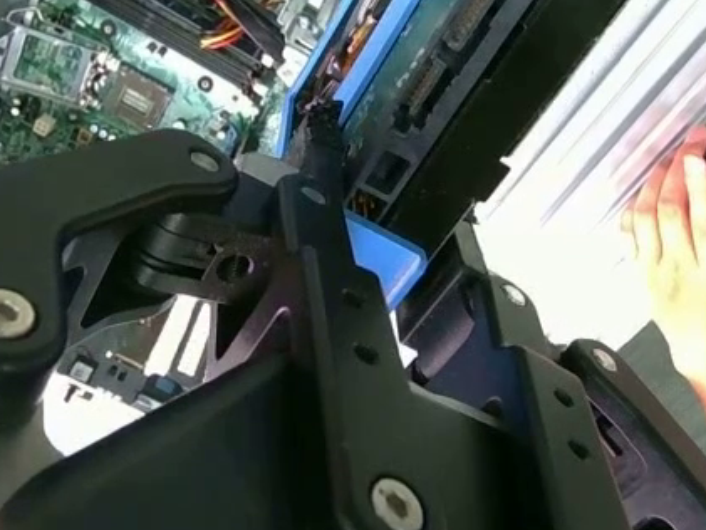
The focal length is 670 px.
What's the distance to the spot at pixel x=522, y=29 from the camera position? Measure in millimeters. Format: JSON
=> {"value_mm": 113}
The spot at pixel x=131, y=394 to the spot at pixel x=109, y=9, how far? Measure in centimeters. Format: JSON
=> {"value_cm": 25.9}
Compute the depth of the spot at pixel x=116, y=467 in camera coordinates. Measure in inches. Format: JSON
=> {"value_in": 2.4}
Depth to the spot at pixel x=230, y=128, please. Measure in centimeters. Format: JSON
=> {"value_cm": 47.5}
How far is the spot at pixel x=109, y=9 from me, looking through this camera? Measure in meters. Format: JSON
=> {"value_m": 0.428}
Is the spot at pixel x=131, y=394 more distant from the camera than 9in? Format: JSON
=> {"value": true}
